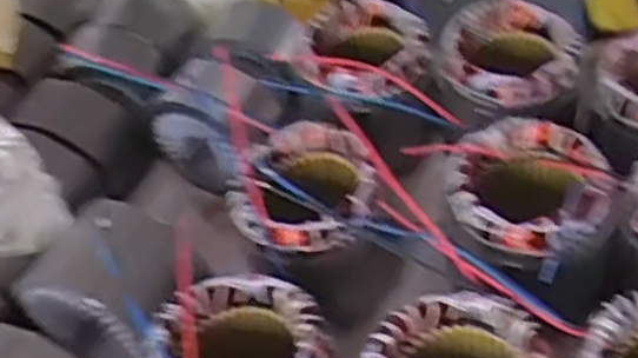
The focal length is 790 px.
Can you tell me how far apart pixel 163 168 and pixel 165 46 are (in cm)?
16.4

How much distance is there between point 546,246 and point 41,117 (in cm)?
58.3

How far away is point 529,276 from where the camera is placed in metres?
0.675

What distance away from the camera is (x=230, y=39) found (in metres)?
0.928

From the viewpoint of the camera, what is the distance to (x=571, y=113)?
83.2 centimetres

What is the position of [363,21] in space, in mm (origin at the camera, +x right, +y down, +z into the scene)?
(51, -183, 915)

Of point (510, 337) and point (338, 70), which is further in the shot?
point (338, 70)

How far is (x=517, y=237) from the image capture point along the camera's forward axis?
26.23 inches

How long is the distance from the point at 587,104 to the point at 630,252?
0.196m

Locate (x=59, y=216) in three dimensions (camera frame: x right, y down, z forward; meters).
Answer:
(-0.242, 0.034, 0.748)

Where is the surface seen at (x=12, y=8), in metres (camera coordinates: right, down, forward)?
(-0.381, -0.211, 0.993)

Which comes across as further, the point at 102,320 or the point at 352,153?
the point at 352,153

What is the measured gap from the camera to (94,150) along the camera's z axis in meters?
0.923

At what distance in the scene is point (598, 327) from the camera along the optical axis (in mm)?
583

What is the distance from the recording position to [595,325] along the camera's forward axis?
1.922ft

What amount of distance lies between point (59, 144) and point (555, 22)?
55.9 cm

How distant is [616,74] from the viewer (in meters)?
0.772

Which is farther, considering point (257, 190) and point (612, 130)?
point (612, 130)

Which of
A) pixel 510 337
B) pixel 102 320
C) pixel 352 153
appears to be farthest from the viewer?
pixel 352 153

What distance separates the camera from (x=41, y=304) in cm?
74.7

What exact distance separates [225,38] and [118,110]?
0.486 feet

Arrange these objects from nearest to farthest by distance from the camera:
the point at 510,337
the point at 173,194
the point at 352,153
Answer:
the point at 510,337 → the point at 352,153 → the point at 173,194

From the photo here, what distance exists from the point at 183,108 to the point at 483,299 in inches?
16.18
